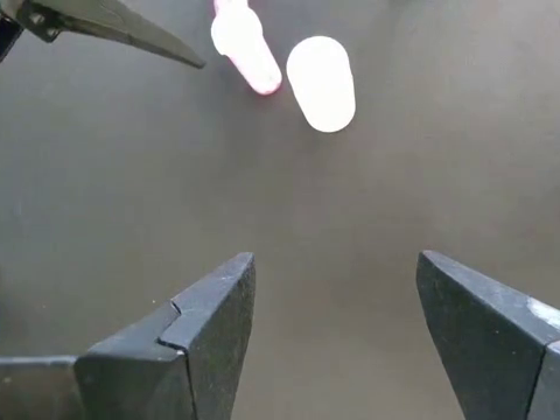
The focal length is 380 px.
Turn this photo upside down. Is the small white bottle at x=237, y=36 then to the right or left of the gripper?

right

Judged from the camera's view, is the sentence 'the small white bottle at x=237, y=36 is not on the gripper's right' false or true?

true

